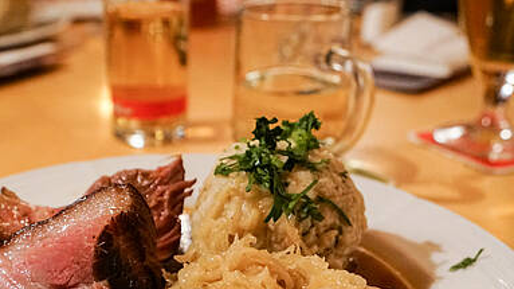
the glass beer mug width: 102 millimetres
the chopped parsley garnish seen at (x=278, y=166) width: 58 millimetres
further back: the chopped parsley garnish seen at (x=278, y=166) or the glass beer mug: the glass beer mug
